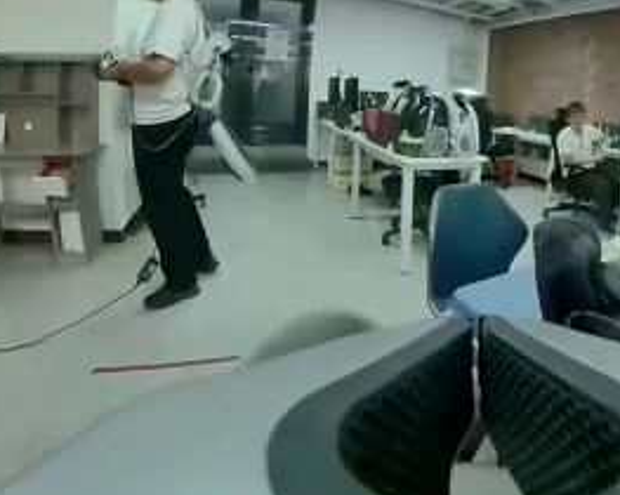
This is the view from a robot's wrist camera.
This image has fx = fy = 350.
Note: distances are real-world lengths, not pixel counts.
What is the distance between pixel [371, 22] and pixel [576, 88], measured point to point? 3.30 meters.
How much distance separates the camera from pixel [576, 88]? 3.51 meters.
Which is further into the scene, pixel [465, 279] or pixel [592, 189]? Pixel [592, 189].
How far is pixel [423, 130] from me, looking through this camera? 2.08 meters.
